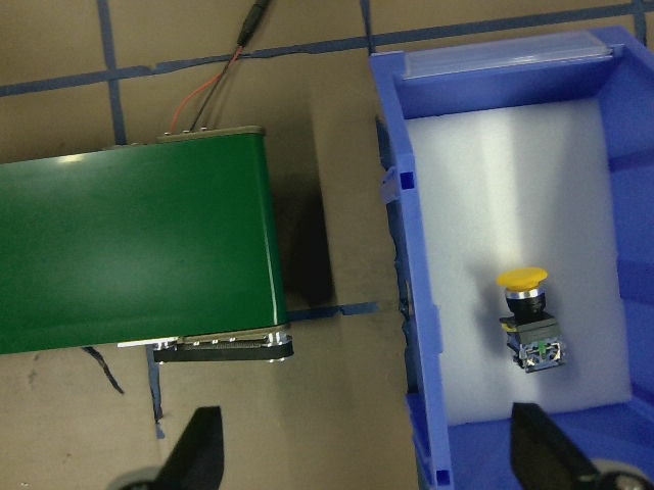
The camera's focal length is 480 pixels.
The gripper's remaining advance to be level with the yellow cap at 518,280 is 8 in.
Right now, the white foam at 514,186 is 12 in from the gripper tips.
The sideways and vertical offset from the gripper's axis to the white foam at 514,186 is 6 in to the right and 3 in up.
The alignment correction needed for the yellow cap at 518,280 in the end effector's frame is 5 in to the right and 0 in up.
